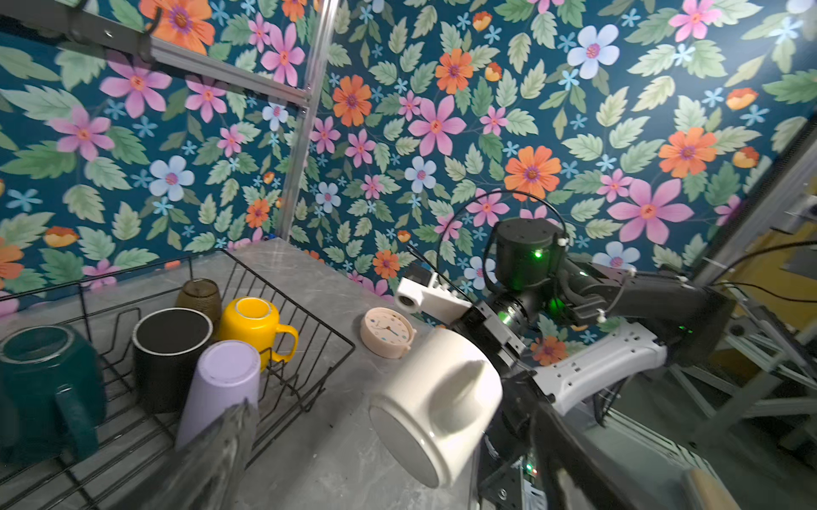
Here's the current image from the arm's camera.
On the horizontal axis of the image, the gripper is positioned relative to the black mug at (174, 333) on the right.
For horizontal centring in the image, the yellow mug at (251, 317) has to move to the right.
